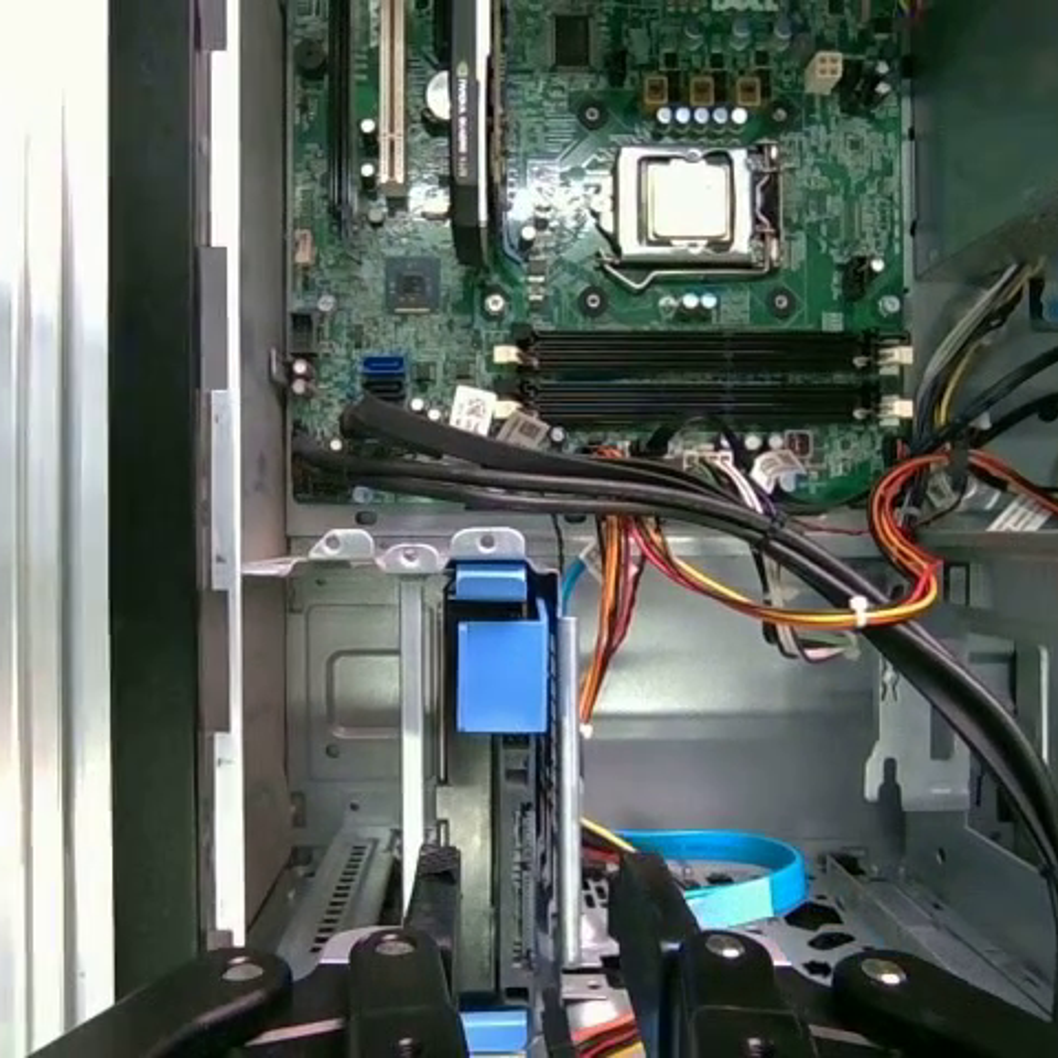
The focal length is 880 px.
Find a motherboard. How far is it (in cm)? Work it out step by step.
Pixel: (591, 221)
Opposite edges: (292, 251), (902, 251)
Span in the image = 902 − 292 = 610 px
Real span ≈ 24.1 cm
Distance = focal length × real span / span in the image = 880 × 24.1 / 610 = 34.8 cm
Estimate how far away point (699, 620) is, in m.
0.360
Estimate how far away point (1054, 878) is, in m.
0.227
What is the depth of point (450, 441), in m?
0.274
